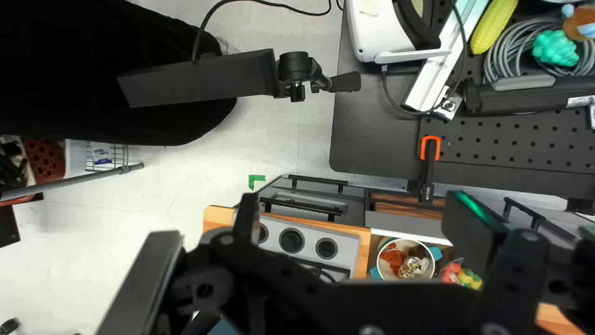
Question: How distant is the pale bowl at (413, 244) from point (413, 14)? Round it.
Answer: roughly 53 centimetres

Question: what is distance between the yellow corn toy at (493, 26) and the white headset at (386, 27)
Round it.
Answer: roughly 15 centimetres

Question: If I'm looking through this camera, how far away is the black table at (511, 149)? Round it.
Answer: roughly 53 centimetres

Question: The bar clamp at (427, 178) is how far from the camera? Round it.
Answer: roughly 55 centimetres

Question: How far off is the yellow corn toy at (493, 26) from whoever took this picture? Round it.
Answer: roughly 48 centimetres

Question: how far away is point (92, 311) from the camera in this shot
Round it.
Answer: roughly 174 centimetres

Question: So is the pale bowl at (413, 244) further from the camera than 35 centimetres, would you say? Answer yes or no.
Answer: yes

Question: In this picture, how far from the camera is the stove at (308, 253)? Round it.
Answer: roughly 79 centimetres

